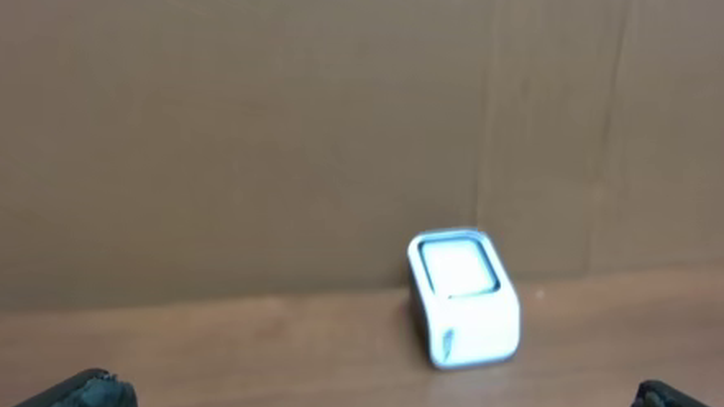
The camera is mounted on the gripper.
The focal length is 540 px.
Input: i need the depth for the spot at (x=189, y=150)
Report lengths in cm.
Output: The spot at (x=189, y=150) sits about 59.3 cm away.
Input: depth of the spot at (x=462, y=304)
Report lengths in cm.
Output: Close to 50.6 cm.
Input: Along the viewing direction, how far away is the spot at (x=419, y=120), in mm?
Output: That's 581 mm.
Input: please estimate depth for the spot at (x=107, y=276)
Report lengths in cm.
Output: It's roughly 65.7 cm from the lens.
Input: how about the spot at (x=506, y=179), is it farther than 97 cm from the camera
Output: no
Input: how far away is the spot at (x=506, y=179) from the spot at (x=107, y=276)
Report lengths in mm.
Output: Roughly 494 mm in a straight line.
